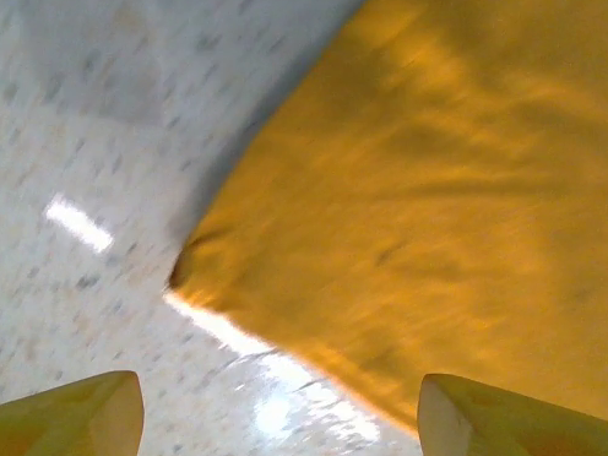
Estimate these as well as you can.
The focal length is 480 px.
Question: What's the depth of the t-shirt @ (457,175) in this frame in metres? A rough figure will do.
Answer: 0.14

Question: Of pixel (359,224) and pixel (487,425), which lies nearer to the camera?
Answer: pixel (487,425)

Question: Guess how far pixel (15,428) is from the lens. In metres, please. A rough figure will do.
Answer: 0.07

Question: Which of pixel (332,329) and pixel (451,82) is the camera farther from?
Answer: pixel (332,329)

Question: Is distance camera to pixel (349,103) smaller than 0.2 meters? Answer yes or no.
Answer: yes

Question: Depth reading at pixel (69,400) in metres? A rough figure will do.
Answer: 0.08

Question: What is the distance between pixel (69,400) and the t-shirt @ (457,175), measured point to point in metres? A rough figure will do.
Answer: 0.11

